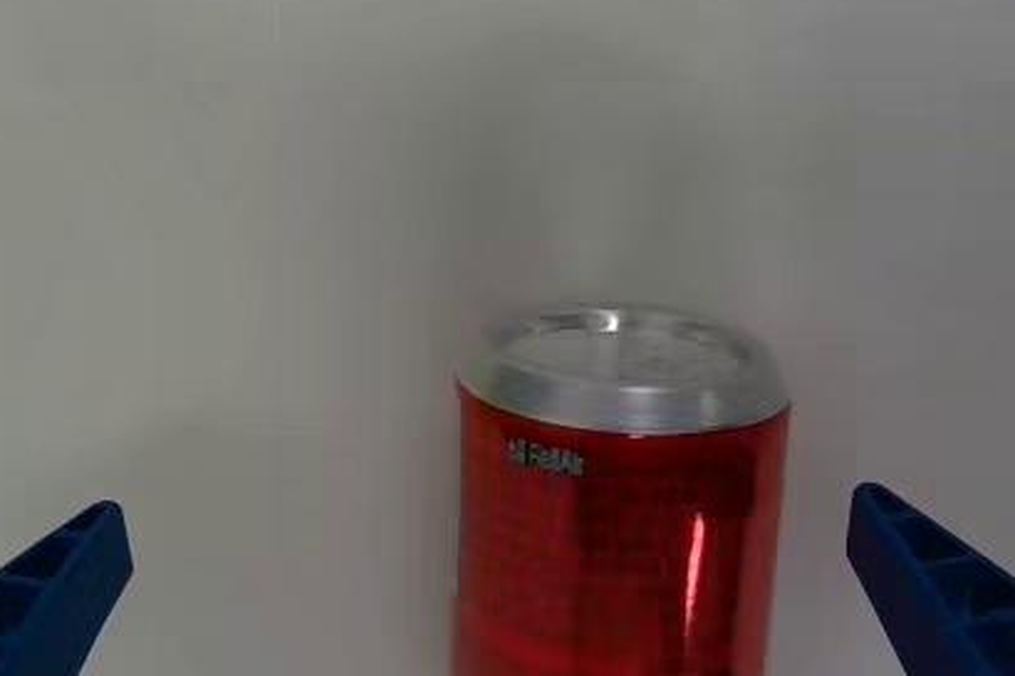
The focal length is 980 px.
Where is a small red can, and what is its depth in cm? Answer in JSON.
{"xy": [617, 662], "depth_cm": 13.9}
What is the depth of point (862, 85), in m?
0.162
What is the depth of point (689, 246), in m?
0.174
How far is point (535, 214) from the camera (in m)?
0.178
